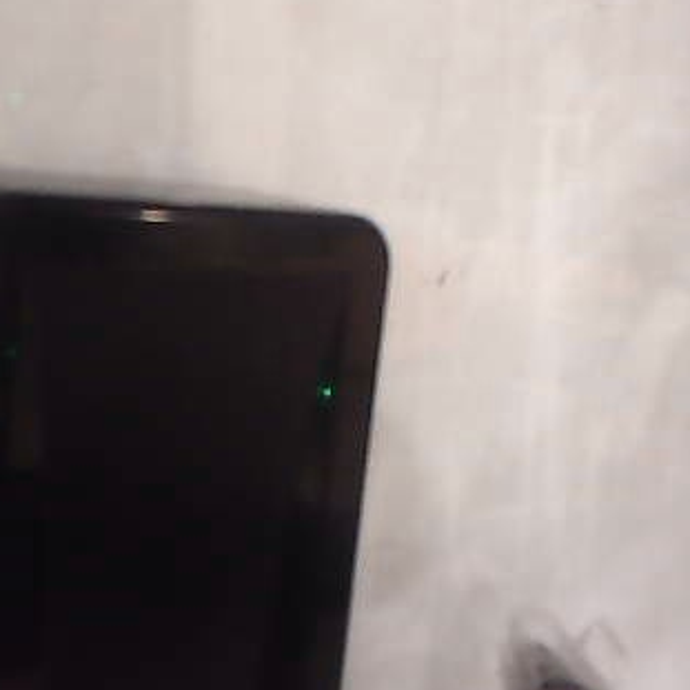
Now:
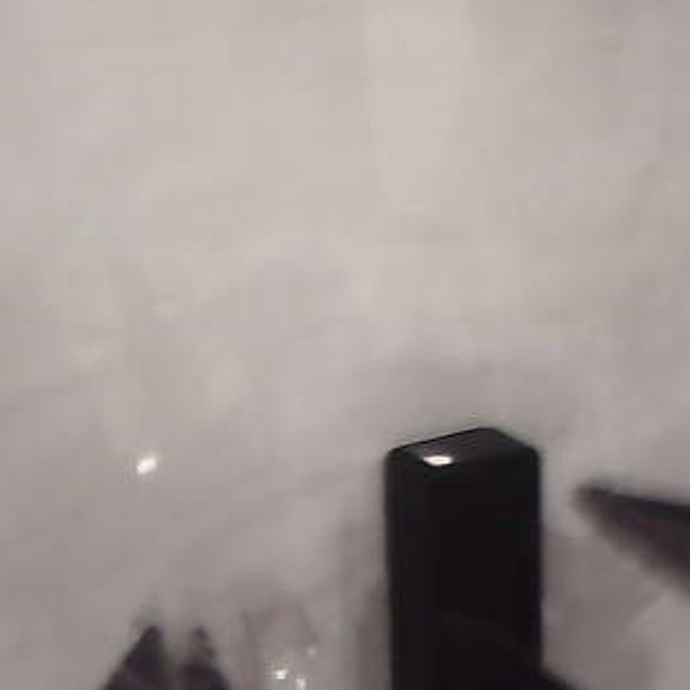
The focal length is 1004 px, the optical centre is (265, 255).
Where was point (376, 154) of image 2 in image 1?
out of view
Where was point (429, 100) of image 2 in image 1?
out of view
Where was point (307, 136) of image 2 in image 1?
out of view
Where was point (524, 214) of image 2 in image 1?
out of view
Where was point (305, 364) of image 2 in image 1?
out of view
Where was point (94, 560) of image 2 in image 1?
out of view
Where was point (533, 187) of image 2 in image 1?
out of view
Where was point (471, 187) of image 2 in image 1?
out of view
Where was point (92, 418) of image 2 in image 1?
out of view
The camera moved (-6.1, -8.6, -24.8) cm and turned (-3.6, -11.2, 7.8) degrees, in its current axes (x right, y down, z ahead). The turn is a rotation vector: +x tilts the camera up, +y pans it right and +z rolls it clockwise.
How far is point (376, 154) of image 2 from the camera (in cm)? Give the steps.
In image 1: out of view, so can't triangulate
Depth ~ 33.3 cm
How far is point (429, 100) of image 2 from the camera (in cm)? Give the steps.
In image 1: out of view, so can't triangulate
Depth ~ 33.9 cm
